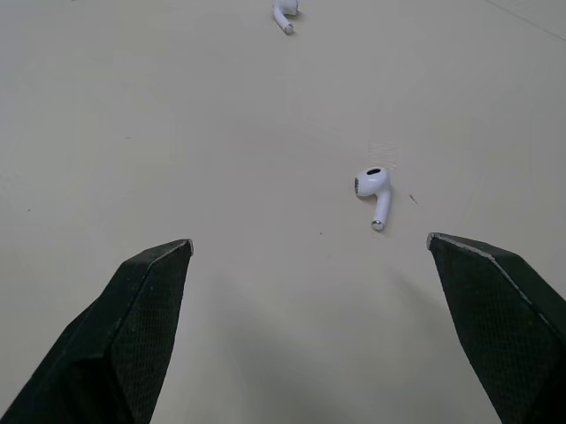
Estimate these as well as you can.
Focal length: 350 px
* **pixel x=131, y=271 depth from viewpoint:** 7.2 centimeters
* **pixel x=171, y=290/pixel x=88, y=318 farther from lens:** Pixel x=171, y=290
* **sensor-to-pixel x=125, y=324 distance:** 6.1 centimeters
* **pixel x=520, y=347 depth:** 6.4 centimeters
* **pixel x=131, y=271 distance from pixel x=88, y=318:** 1.3 centimeters
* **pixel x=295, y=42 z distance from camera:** 23.4 centimeters
